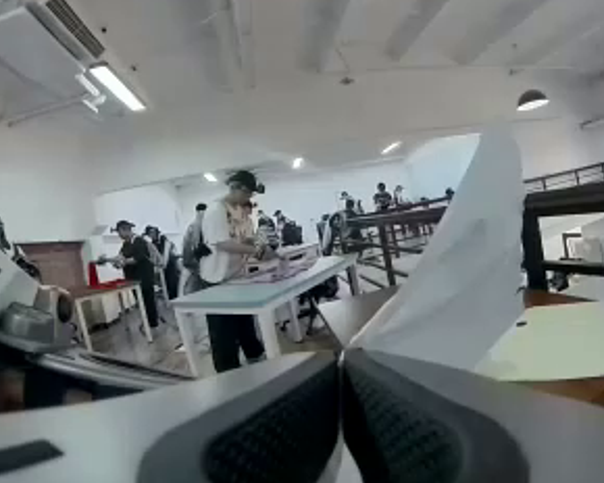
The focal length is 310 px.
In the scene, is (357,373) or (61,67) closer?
(357,373)

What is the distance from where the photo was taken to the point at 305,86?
443.8 centimetres

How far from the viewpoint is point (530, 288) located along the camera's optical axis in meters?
0.90

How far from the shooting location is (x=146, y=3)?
2.44 m

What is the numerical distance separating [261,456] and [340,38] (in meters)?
4.60

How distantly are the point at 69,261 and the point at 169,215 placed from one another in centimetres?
163.9

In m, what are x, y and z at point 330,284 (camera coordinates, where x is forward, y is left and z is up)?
(3.125, -0.274, -0.426)

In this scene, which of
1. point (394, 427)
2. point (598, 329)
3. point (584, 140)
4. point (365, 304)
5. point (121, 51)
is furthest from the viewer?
point (584, 140)

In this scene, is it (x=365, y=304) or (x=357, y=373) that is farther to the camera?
(x=365, y=304)

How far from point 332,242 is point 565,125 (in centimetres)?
518.4

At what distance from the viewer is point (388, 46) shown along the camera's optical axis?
406.4 cm

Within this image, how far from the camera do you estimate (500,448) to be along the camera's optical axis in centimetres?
5.3

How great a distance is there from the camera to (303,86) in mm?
4437

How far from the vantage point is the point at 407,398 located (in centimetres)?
7.8

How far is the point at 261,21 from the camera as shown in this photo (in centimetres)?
316.1

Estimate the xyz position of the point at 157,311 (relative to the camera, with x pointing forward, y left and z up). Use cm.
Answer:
(399.9, 187.6, -92.3)

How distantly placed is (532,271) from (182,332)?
1.88 m

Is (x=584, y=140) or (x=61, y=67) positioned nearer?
(x=61, y=67)

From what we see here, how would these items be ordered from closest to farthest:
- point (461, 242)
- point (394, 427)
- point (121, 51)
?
1. point (394, 427)
2. point (461, 242)
3. point (121, 51)

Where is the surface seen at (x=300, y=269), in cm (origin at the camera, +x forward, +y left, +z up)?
(216.3, 0.8, -19.2)

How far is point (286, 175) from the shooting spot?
16.075ft

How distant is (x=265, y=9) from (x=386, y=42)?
200.6 cm

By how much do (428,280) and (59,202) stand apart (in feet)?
17.41
